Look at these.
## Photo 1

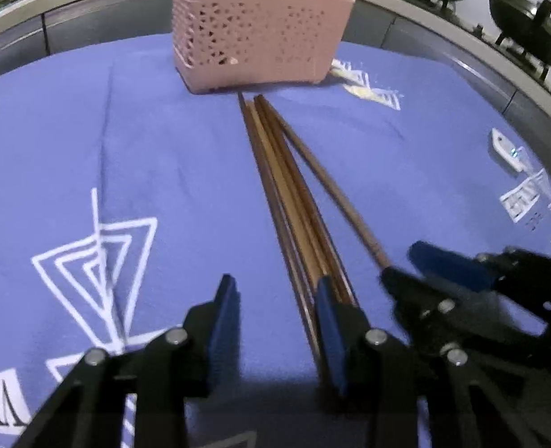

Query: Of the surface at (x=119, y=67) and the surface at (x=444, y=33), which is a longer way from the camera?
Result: surface at (x=444, y=33)
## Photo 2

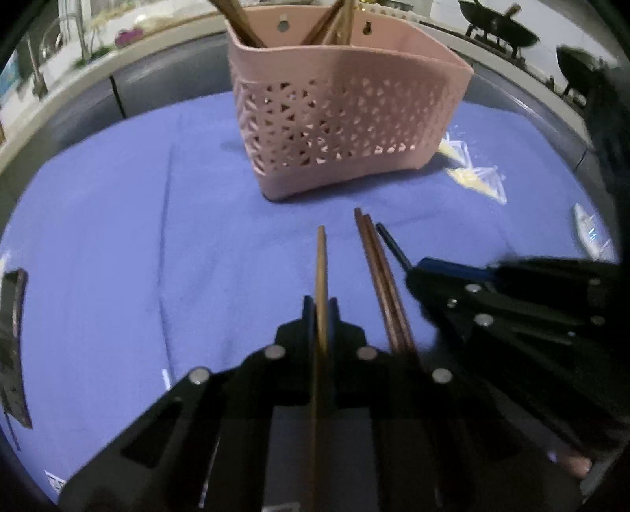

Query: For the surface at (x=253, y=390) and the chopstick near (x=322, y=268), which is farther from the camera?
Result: chopstick near (x=322, y=268)
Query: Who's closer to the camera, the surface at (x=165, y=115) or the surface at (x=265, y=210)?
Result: surface at (x=265, y=210)
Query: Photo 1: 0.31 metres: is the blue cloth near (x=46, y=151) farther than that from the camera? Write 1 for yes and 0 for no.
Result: 0
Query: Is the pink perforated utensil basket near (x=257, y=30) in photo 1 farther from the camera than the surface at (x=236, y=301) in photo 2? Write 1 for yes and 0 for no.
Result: 1
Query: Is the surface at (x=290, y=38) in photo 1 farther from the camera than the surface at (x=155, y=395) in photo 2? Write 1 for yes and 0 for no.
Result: 1
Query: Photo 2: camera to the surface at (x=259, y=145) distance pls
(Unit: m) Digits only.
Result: 0.120
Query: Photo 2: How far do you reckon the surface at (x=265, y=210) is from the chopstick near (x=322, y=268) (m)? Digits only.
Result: 0.059
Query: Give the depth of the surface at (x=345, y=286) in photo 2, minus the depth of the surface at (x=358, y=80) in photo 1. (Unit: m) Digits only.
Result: -0.163
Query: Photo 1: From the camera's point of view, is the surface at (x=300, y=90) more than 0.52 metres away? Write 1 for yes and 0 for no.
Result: 0
